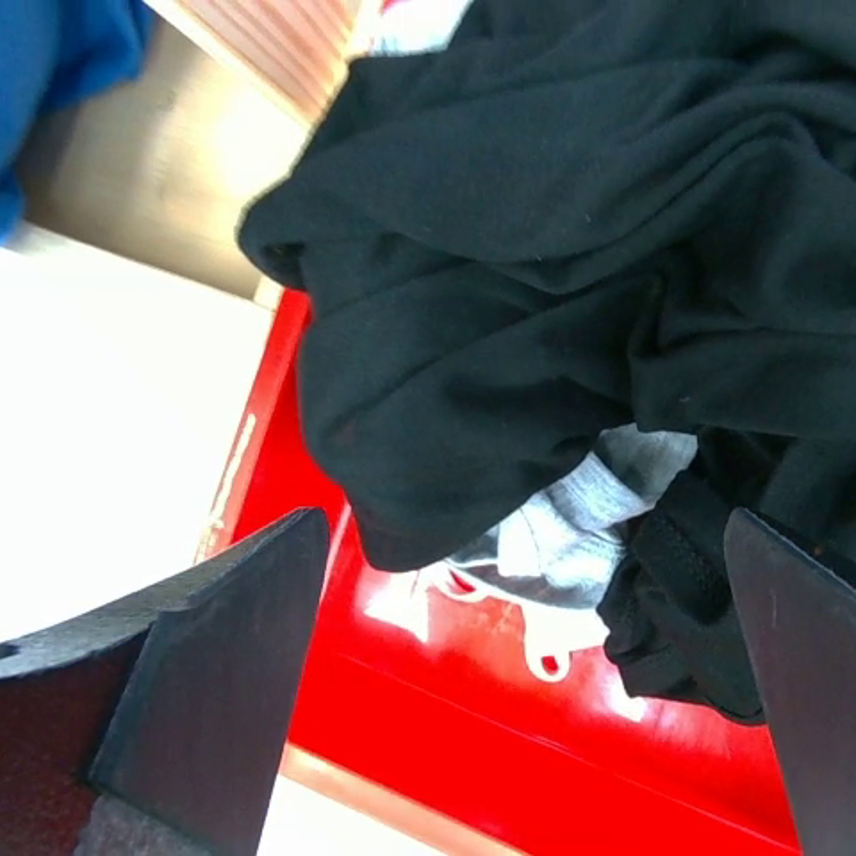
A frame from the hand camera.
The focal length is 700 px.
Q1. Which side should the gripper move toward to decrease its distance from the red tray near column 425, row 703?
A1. left

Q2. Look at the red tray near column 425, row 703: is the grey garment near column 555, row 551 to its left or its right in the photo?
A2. right

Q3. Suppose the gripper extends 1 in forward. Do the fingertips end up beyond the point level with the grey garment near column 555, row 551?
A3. no

